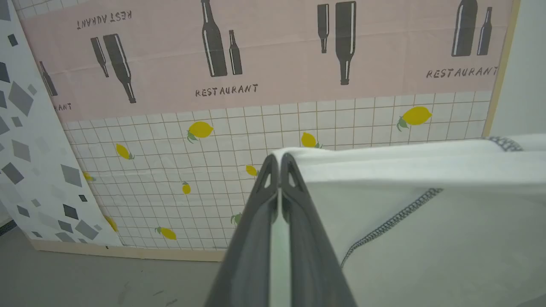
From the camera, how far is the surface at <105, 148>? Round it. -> 69 cm.
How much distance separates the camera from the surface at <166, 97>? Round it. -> 60 cm.
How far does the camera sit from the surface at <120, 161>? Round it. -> 70 cm.
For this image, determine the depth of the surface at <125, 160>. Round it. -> 70 cm.
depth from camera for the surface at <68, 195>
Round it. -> 79 cm.
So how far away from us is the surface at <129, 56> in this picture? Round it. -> 56 cm.
